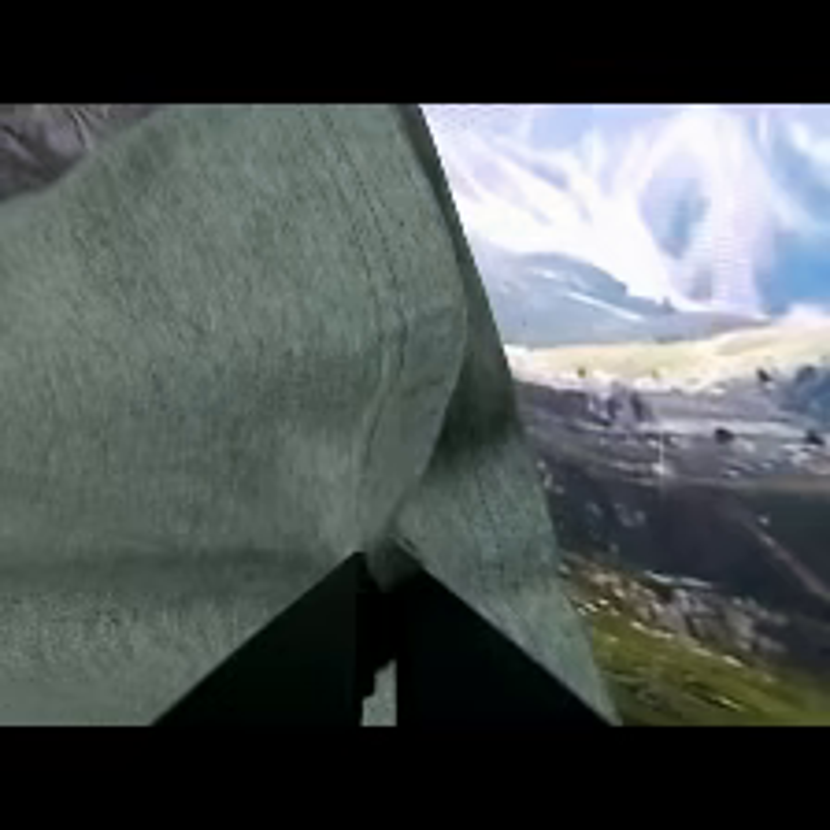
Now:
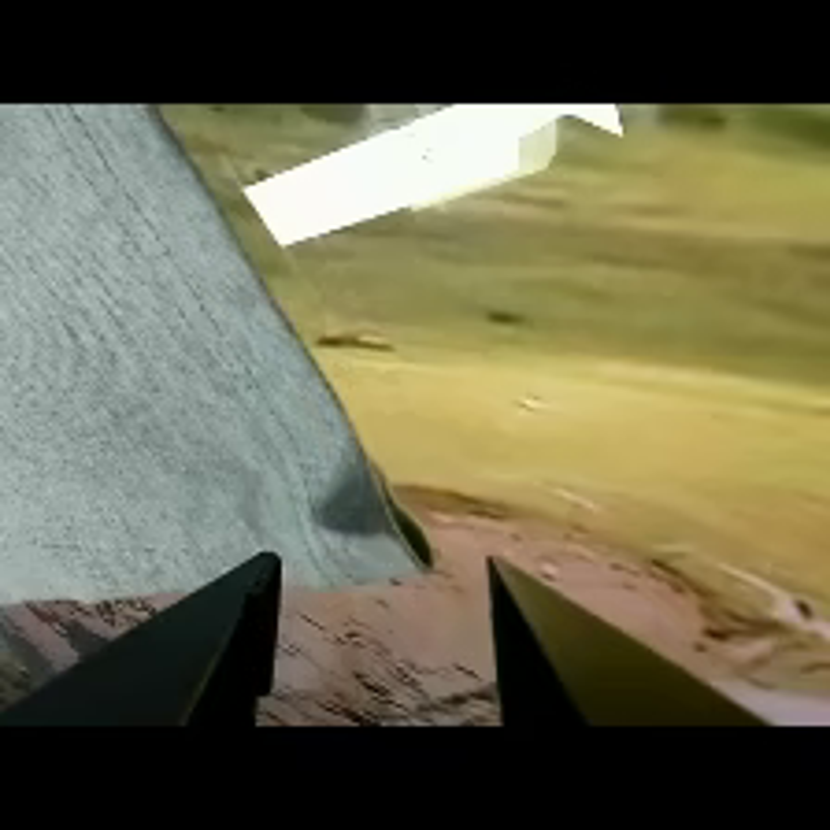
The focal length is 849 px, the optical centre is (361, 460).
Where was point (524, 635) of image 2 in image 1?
on the gripper
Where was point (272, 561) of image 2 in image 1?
on the gripper
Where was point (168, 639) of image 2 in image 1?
on the gripper
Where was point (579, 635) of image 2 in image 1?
on the gripper
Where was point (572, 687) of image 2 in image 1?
on the gripper
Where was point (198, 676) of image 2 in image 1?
on the gripper
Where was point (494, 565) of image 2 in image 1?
on the gripper
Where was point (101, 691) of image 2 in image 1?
on the gripper
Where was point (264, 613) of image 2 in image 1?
on the gripper
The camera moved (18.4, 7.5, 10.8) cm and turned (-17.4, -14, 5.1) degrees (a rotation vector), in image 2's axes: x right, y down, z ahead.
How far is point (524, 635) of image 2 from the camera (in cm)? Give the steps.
Same point in image 1: it moves with the camera, so can't triangulate
Depth ≈ 16.1 cm
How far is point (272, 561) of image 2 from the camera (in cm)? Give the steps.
Same point in image 1: it moves with the camera, so can't triangulate
Depth ≈ 19.0 cm
